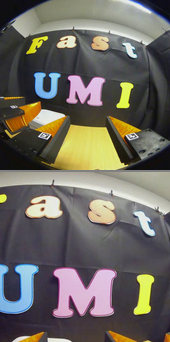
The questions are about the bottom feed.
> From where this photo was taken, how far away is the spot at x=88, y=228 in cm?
78.2 centimeters, roughly.
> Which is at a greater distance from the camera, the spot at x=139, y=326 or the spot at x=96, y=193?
That would be the spot at x=96, y=193.
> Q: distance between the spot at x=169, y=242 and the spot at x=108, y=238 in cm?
59.4 centimeters
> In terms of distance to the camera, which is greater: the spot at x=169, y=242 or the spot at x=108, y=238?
The spot at x=169, y=242 is the more distant one.
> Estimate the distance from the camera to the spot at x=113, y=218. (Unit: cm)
Estimated at 84.3 centimeters.
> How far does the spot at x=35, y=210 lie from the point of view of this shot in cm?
Looks like 73.9 centimeters.
